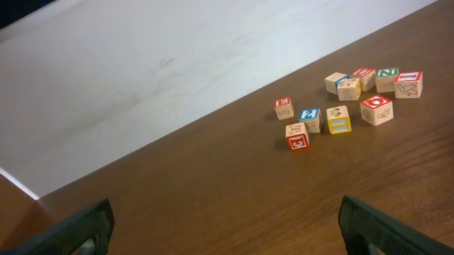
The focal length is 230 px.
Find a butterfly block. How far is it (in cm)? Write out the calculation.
Pixel: (376, 106)
Edge pixels: (372, 96), (381, 122)
Size in the image = sqrt((381 - 372)^2 + (122 - 96)^2) = 28 px
True size ≈ 4.1 cm
Depth = focal length * true size / size in the image = 230 * 4.1 / 28 = 33.7 cm
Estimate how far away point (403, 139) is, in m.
0.297
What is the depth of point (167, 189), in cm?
42.7
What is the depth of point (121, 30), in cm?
51.6
